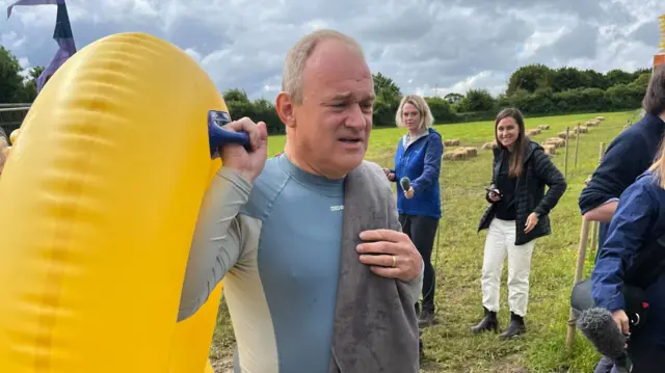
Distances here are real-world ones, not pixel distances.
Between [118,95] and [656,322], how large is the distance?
2.41 m

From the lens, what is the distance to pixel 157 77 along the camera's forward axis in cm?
126

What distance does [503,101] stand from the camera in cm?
6712

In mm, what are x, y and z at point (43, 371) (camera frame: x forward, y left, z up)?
(1035, 580, -370)

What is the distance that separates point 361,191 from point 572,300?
5.92 feet

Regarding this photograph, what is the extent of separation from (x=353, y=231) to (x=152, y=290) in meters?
0.64

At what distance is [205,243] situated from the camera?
1.30 metres

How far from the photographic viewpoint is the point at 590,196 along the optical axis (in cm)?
303

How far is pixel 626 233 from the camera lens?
7.72 ft

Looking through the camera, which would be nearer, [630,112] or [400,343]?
[400,343]

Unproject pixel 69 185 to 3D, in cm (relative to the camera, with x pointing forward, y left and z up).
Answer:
(109, 55, 0)

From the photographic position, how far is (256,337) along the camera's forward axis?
155 centimetres

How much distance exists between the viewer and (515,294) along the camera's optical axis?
4.92 metres

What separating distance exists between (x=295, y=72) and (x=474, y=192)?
12.4 metres

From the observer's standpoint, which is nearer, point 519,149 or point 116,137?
point 116,137

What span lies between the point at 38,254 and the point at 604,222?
3092 mm

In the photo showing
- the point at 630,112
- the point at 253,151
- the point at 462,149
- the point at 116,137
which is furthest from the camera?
the point at 630,112

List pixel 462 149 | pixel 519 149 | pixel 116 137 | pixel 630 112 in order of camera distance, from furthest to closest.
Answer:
pixel 630 112
pixel 462 149
pixel 519 149
pixel 116 137

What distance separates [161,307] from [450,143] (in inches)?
1095

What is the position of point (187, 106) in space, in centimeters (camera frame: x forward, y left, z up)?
(130, 36, 20)

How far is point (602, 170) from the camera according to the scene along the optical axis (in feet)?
9.93

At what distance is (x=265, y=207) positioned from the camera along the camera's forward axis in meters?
1.52
